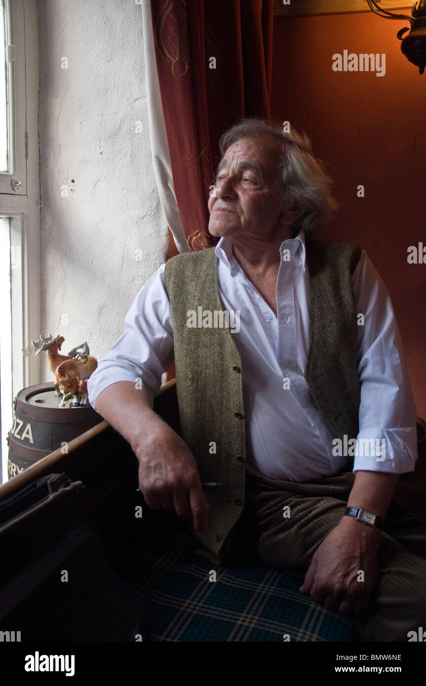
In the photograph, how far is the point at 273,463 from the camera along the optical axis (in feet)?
4.40

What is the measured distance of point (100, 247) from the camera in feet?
6.03

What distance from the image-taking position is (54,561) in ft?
3.01

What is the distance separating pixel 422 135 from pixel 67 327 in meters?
1.49

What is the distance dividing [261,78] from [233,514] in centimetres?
145

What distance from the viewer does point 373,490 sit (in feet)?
4.00

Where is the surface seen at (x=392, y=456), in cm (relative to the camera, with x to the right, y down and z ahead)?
(41, 26, 124)

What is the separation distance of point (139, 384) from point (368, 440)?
1.85 feet

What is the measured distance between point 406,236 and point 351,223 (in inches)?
8.5

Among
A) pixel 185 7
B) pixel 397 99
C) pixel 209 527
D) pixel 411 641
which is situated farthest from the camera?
pixel 397 99

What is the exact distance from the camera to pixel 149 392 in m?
1.38

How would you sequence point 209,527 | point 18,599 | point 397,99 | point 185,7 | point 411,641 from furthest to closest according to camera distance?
1. point 397,99
2. point 185,7
3. point 209,527
4. point 411,641
5. point 18,599

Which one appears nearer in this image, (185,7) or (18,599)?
(18,599)

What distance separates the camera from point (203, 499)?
3.65 ft

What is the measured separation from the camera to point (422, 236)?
207cm

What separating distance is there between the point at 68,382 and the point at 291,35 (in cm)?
159

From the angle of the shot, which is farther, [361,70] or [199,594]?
[361,70]

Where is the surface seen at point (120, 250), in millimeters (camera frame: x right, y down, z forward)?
(-317, -316, 1823)

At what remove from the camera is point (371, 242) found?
6.95ft

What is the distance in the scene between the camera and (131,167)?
1777mm

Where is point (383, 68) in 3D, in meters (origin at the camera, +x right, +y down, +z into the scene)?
(0.64, -1.03, 2.00)

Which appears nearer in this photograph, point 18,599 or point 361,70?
point 18,599
